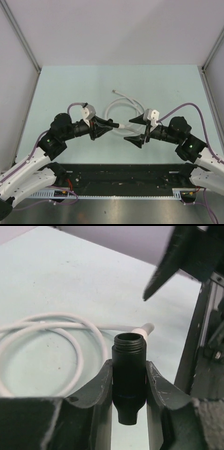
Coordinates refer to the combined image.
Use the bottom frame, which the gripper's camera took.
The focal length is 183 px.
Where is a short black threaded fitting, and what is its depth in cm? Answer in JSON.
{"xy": [128, 384], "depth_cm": 12.7}
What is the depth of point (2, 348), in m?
0.402
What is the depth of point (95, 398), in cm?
8.1
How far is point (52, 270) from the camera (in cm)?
59.2
